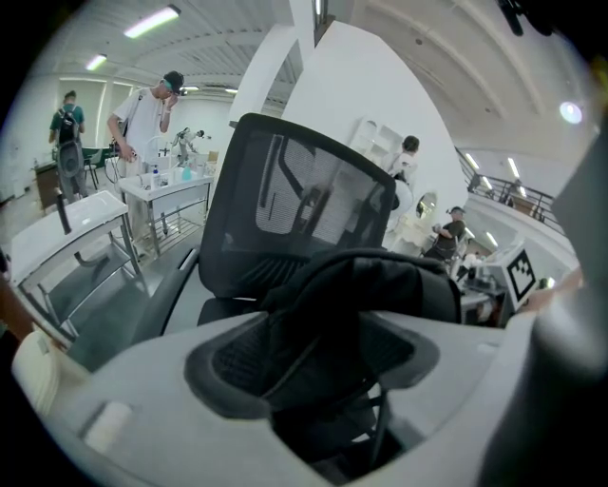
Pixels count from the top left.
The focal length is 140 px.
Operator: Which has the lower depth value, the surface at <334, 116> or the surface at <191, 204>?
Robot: The surface at <191, 204>
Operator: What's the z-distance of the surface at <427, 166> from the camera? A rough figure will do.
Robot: 1.98 metres
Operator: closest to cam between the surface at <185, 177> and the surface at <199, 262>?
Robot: The surface at <199, 262>
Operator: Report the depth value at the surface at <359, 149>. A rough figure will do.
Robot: 1.86 metres
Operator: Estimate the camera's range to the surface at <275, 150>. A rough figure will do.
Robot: 0.30 metres
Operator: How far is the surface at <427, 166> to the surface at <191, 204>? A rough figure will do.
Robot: 3.45 metres
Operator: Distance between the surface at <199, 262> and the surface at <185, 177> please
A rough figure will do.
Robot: 1.28 metres
